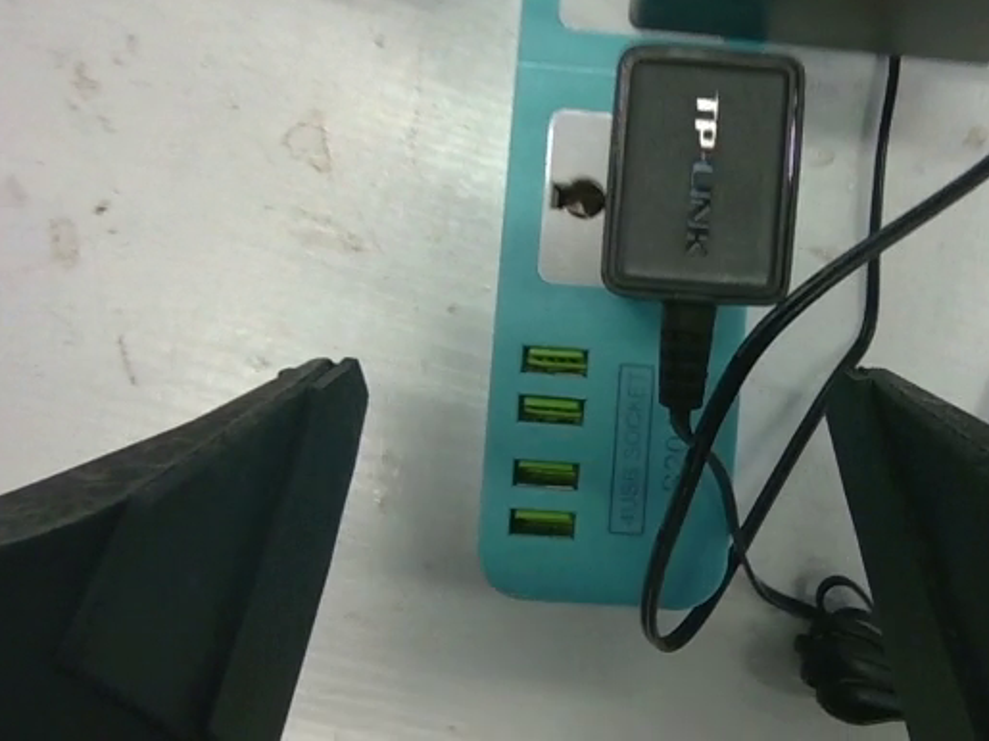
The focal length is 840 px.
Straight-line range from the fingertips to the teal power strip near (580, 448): 0.7 inches.
